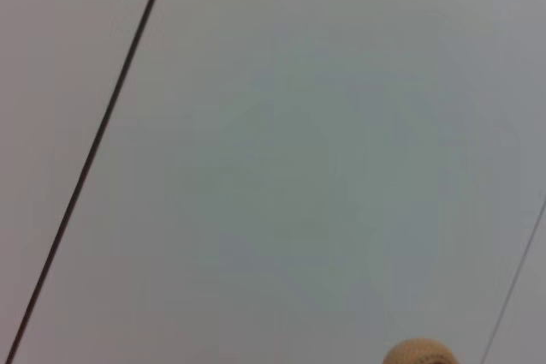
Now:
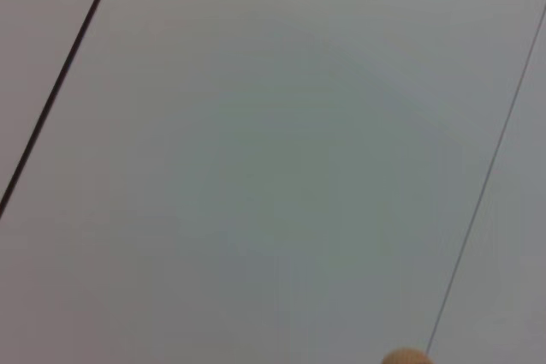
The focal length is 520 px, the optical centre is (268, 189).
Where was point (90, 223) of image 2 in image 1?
[174, 171]
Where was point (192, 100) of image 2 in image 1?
[269, 49]
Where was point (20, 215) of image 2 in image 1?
[110, 162]
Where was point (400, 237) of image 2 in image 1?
[477, 190]
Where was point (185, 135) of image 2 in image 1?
[262, 85]
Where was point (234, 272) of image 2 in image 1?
[310, 222]
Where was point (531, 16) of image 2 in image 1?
out of view
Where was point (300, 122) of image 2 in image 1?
[377, 69]
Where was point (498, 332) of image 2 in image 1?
out of view
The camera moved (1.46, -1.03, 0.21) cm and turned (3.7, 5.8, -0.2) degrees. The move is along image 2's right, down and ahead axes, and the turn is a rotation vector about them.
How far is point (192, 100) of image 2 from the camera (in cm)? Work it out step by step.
Same point in image 1: (269, 49)
Lens distortion: small
Corrected for the turn = (269, 49) rotated by (-3.7, -5.8, 0.2) degrees = (217, 84)
Shift in x = 217 − 192 = 25 px
Pixels from centre = 217 − 268 = -51 px
Depth = (focal length × move right − pixels from centre × move ahead) ÷ shift = (520 × 1.46 − (-51) × 0.21) ÷ 25 = (759.2 − (-10.71)) ÷ 25 = 769.91 ÷ 25 = 30.8 cm
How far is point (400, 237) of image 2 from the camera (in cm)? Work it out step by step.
Same point in image 1: (477, 190)
Lens distortion: small
Corrected for the turn = (477, 190) rotated by (-3.7, -5.8, 0.2) degrees = (418, 224)
Shift in x = 418 − 400 = 18 px
Pixels from centre = 418 − 268 = 150 px
Depth = (focal length × move right − pixels from centre × move ahead) ÷ shift = (520 × 1.46 − 150 × 0.21) ÷ 18 = (759.2 − 31.5) ÷ 18 = 727.7 ÷ 18 = 40.4 cm
